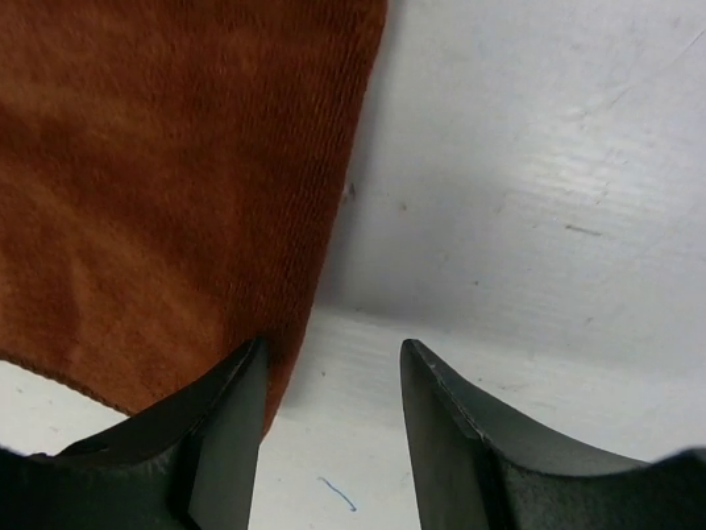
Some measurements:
1. Estimate the camera's range to the point at (307, 248).
A. 0.9 in
B. 5.8 in
C. 3.1 in
D. 1.7 in
B
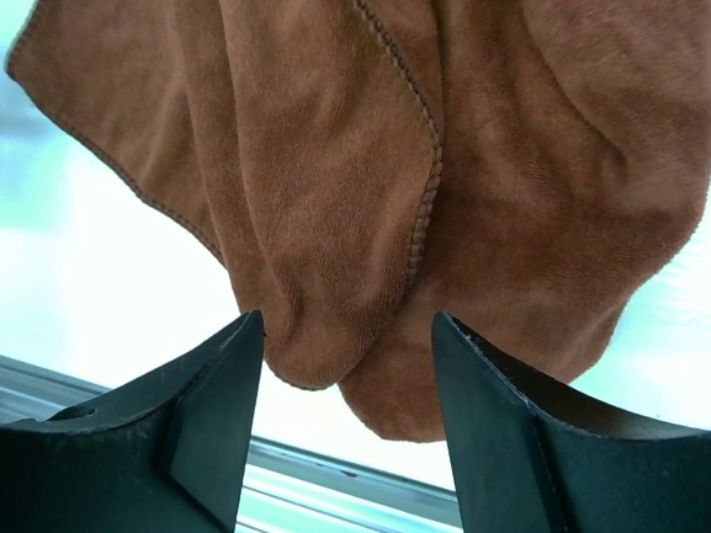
2. Estimate the camera's range to the point at (442, 201).
A. 15.1 in
B. 7.3 in
C. 31.6 in
B
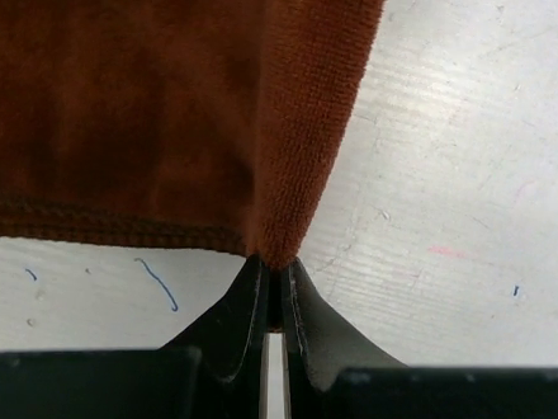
3. Estimate the camera's range to the point at (84, 329).
A. 7.2 in
B. 2.3 in
C. 4.1 in
D. 12.6 in
A
